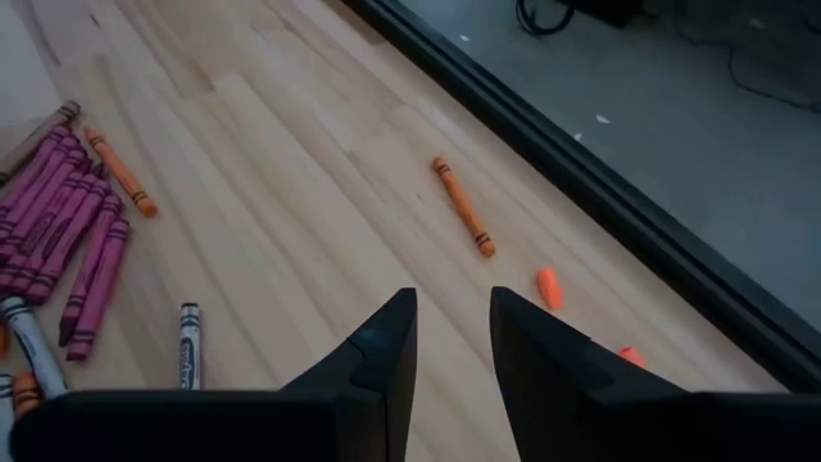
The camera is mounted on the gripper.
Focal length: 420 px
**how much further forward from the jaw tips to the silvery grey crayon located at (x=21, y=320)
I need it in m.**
About 0.079 m

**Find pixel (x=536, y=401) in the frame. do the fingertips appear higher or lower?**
Higher

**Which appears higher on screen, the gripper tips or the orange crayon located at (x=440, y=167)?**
The orange crayon located at (x=440, y=167)

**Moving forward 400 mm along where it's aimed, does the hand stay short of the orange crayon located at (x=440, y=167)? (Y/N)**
N

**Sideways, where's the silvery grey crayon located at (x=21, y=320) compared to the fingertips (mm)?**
Left 204 mm

